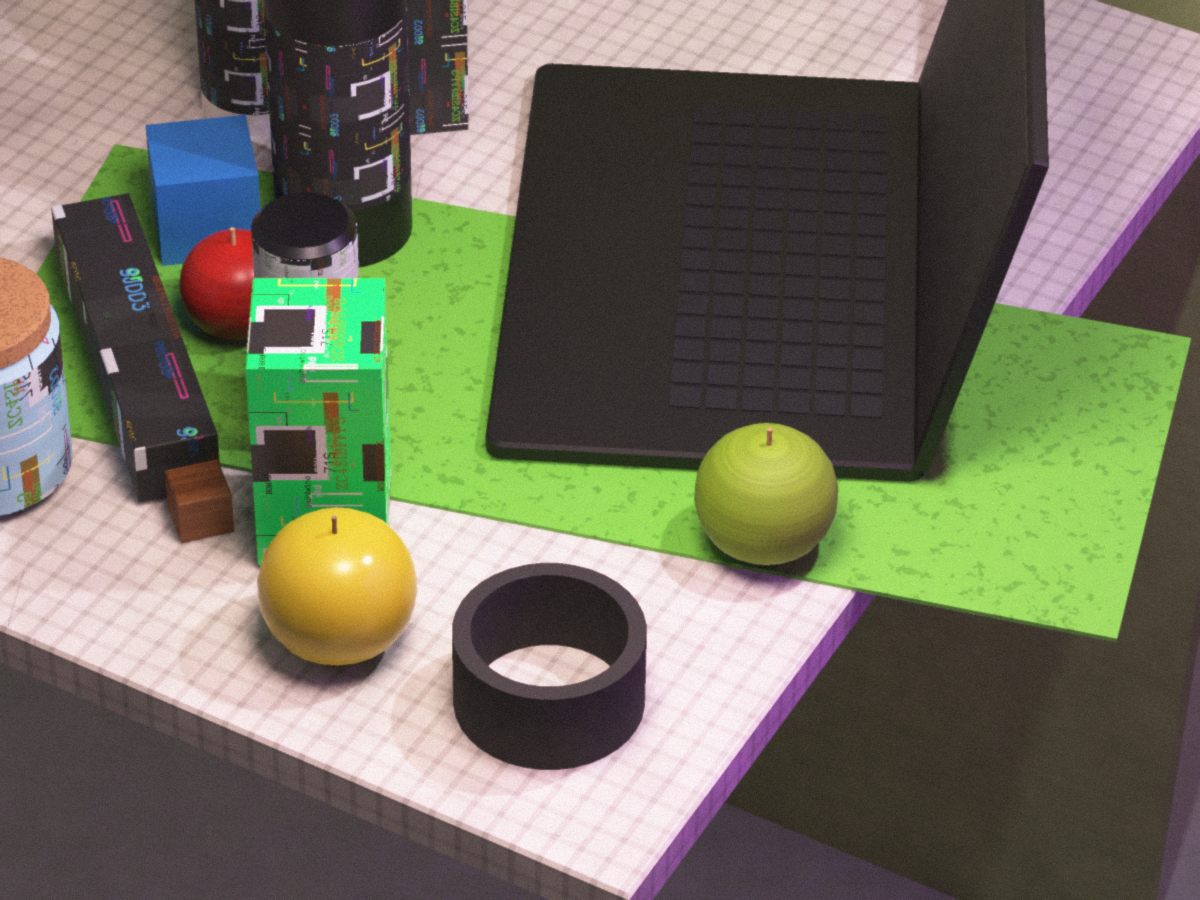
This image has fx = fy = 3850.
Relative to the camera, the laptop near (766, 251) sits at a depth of 6.9 feet.
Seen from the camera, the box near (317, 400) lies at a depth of 6.1 feet.
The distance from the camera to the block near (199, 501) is 6.4 feet.
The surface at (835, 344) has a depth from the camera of 6.7 feet.
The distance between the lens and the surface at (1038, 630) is 8.9 feet.
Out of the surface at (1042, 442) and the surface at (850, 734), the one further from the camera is the surface at (850, 734).
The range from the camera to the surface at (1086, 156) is 7.2 feet.
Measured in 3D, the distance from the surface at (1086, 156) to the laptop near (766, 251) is 0.7 feet.
